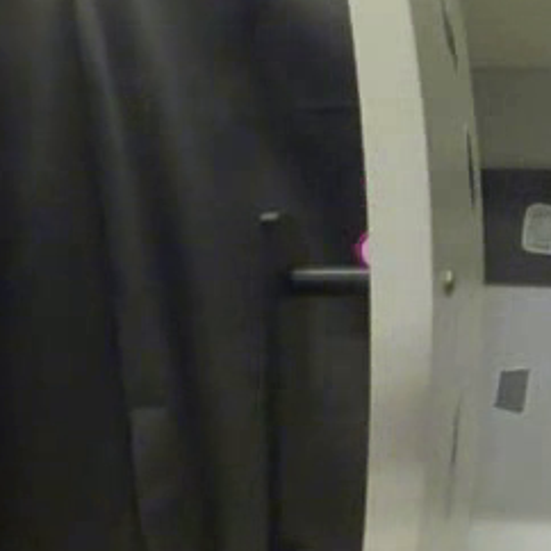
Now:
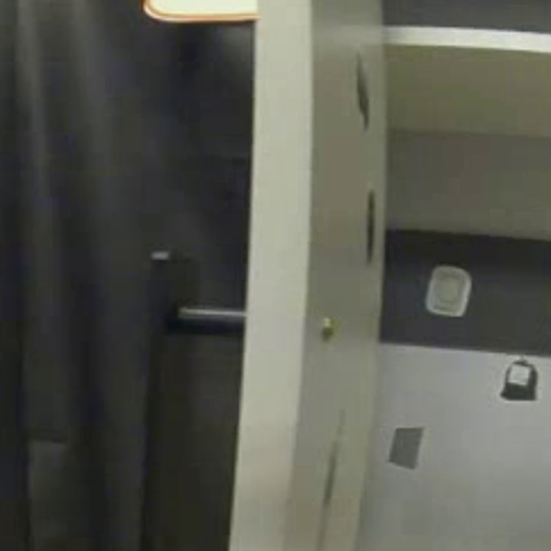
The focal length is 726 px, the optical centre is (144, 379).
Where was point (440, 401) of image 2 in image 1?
[544, 342]
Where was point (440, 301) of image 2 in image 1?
[536, 240]
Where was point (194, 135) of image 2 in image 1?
[267, 90]
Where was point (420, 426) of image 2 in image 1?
[525, 369]
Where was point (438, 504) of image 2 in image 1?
[549, 449]
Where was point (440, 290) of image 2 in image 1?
[535, 228]
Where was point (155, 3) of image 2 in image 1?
out of view
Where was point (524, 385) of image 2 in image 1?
out of view
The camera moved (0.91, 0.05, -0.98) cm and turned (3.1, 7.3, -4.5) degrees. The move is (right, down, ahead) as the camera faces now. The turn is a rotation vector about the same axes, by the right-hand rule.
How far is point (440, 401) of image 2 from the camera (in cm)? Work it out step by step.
Match in image 1: (544, 342)
Lens distortion: too large to triangulate
Depth by eye ≈ 57.5 cm
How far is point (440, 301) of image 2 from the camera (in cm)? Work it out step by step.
Match in image 1: (536, 240)
Lens distortion: too large to triangulate
Depth by eye ≈ 55.9 cm
